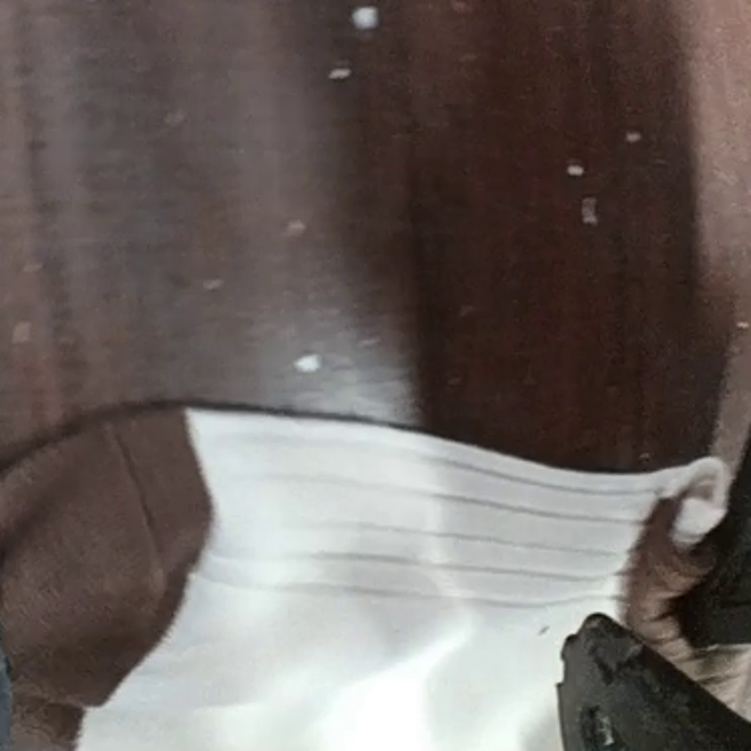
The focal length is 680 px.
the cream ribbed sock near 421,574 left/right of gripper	right
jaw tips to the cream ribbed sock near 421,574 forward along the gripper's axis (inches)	1.0
